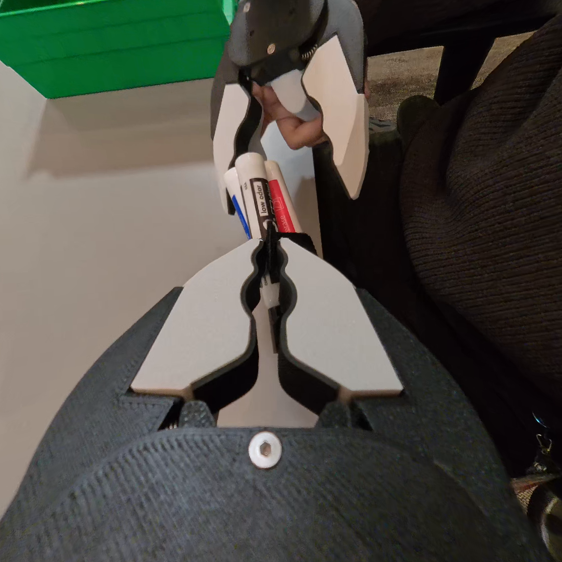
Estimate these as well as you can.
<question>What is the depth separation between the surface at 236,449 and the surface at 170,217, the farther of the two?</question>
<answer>242 mm</answer>
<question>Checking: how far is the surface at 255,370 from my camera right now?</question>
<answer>79 mm</answer>
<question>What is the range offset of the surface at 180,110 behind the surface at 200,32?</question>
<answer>47 mm</answer>
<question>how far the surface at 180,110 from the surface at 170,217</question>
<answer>157 mm</answer>
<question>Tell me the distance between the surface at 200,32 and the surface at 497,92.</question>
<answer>309 mm</answer>
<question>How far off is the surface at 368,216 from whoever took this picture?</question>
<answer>330 mm</answer>
